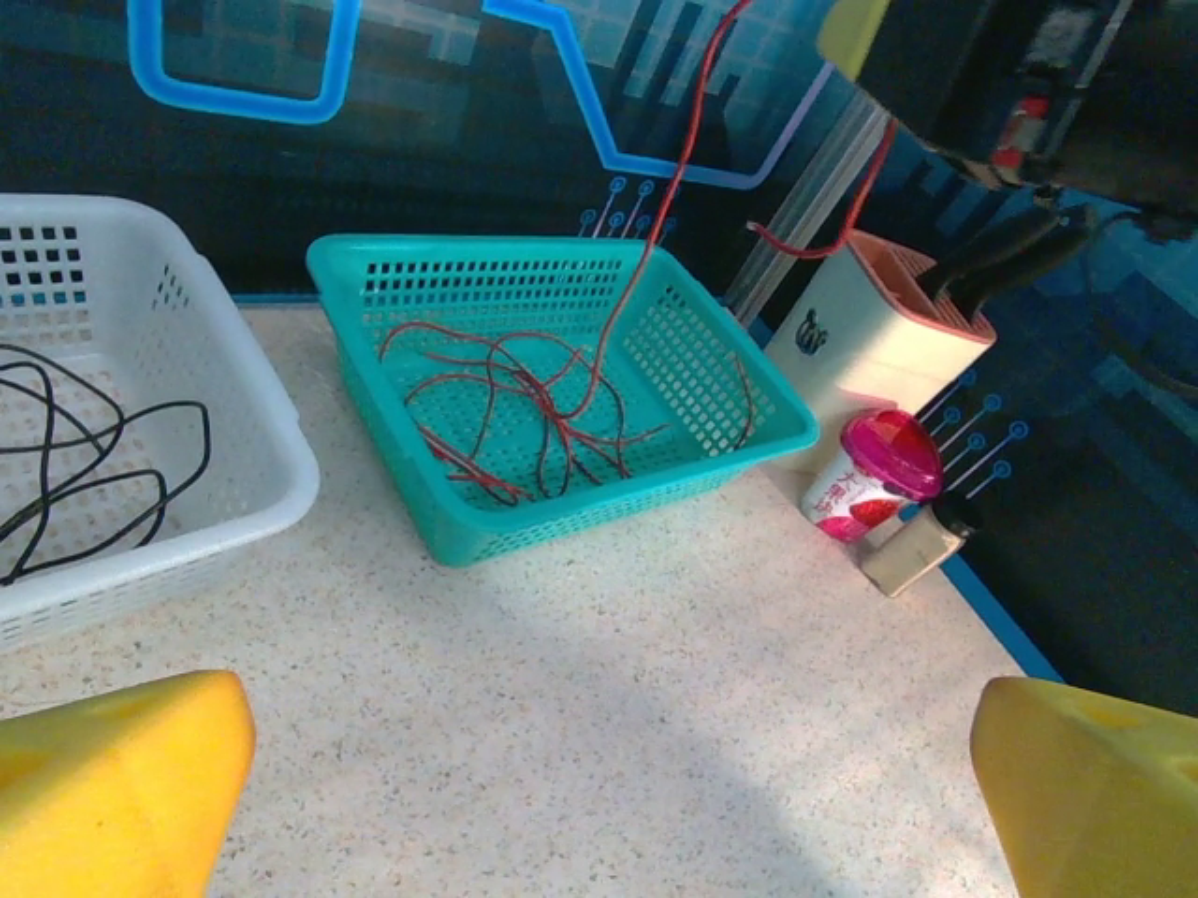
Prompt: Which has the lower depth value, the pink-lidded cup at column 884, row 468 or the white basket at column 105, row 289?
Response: The white basket.

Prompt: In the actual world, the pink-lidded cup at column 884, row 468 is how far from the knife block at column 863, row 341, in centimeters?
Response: 10.9 centimeters.

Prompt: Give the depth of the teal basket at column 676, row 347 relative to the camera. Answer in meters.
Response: 0.690 meters.

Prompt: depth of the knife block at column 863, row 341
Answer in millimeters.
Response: 617 millimeters.

